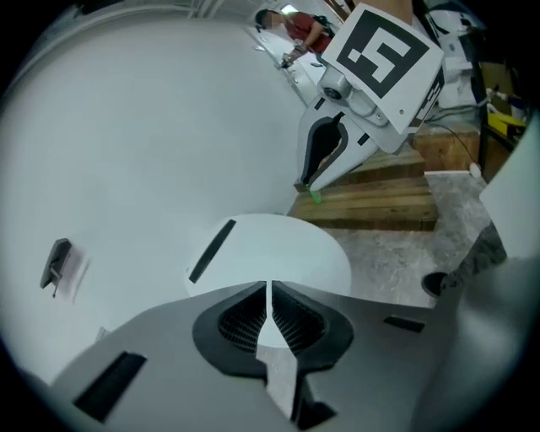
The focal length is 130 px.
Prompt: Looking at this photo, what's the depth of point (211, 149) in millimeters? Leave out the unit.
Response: 690

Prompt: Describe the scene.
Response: A wide view looks past a gripper's dark-padded jaws, with a large smooth white surface filling much of the left side. Another gripper with a black-and-white square marker is at the upper right, near some wooden boards. A person in a red top is visible near the top edge.

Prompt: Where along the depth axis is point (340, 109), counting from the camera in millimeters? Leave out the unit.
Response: 94

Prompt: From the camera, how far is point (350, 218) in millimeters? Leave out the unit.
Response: 708

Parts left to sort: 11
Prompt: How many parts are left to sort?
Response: There are 11 parts left to sort.

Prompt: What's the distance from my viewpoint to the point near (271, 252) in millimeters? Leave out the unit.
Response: 351

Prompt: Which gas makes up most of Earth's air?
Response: Nitrogen makes up most of Earth's air.

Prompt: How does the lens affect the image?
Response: Fisheye distortion with dark corners

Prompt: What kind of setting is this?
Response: An indoor workspace or workshop

